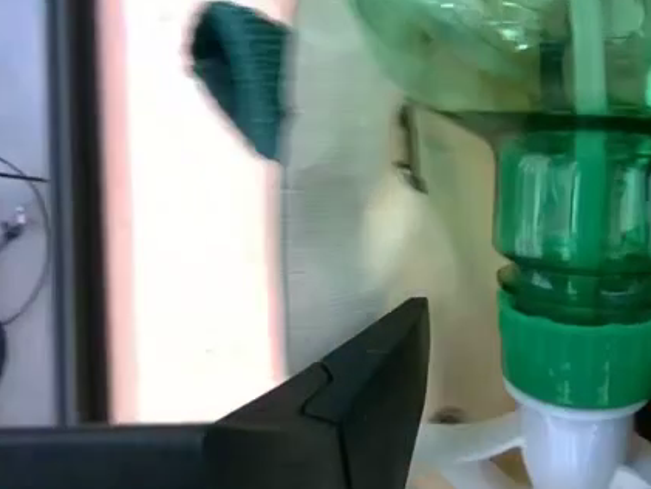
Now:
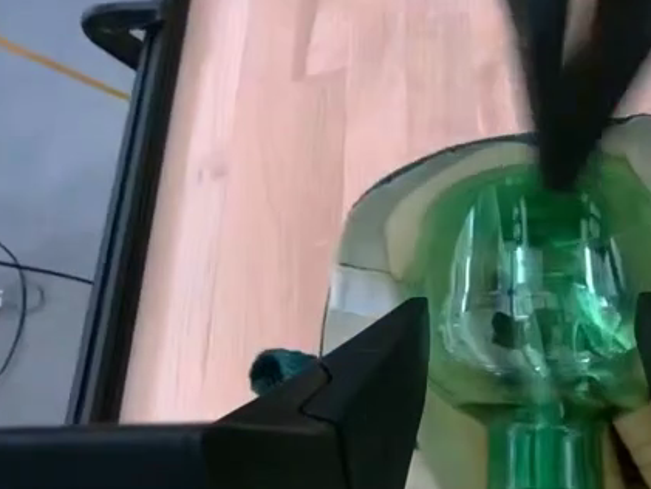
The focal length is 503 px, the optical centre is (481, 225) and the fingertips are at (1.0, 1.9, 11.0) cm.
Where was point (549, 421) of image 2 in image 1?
[599, 150]
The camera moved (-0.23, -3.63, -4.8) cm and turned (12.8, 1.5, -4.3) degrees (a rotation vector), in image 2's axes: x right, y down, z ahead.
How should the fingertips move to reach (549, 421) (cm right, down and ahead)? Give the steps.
In image 1: (599, 150)
Lens distortion: small
Corrected for the turn = (599, 150) rotated by (-12.8, -1.5, 4.3) degrees = (585, 271)
Shift in y = 271 - 421 = -150 px
Pixels from centre = 271 - 225 = 46 px
Depth = (focal length * move down - pixels from centre * move ahead) / shift = (503 * (-3.63) - 46 * (-4.8)) / (-150) = (-1825.89 - (-220.8)) / (-150) = -1605.09 / (-150) = 10.7 cm
Right of the camera = (x - centre x) * depth / focal length = (549 - 481) * 10.7 / 503 = 1.4 cm
Down from the camera = (y - centre y) * depth / focal length = (421 - 225) * 10.7 / 503 = 4.2 cm
Offset = (right, down, depth) - fingertips = (1.4, 4.2, 10.7) - (1.0, 1.9, 11.0) = (0.4, 2.3, -0.3) cm
Between the fingers? no
